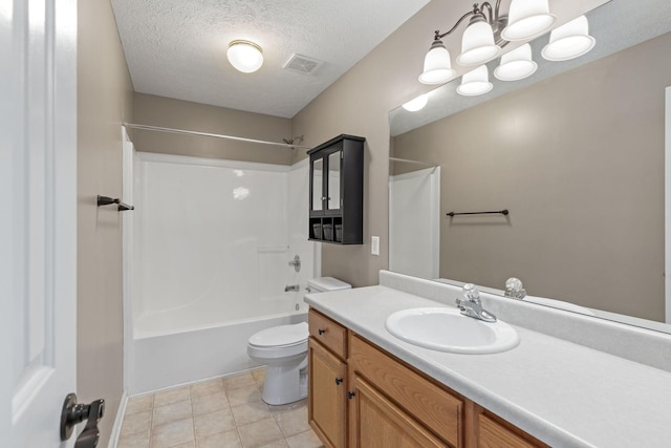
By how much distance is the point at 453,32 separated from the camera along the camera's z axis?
158cm

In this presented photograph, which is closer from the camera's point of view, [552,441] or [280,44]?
[552,441]

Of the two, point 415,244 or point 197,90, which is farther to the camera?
point 197,90

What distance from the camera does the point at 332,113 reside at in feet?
8.69

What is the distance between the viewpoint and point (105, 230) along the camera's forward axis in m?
1.52

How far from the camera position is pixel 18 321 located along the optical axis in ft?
1.29

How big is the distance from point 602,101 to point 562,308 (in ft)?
2.39

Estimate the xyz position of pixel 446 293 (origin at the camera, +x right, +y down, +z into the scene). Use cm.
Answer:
(55, 34, 157)

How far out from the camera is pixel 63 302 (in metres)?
0.54

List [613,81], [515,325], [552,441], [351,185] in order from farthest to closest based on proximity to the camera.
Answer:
[351,185], [515,325], [613,81], [552,441]

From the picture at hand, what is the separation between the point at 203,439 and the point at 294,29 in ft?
8.06

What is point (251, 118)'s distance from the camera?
3330 millimetres

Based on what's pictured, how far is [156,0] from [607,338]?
247 cm

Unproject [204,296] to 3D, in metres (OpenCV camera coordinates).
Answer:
(-1.30, 0.72, 3.15)

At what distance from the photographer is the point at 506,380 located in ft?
2.70

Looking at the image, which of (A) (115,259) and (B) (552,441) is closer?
(B) (552,441)

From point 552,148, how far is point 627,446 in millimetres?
972

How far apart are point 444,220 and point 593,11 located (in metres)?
0.97

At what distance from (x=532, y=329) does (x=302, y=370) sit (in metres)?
1.58

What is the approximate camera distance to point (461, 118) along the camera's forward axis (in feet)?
5.15

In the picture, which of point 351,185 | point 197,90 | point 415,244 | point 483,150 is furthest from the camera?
point 197,90

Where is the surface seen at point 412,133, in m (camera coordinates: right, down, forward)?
(0.45, -0.52, 1.84)

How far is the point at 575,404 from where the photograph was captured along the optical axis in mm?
715
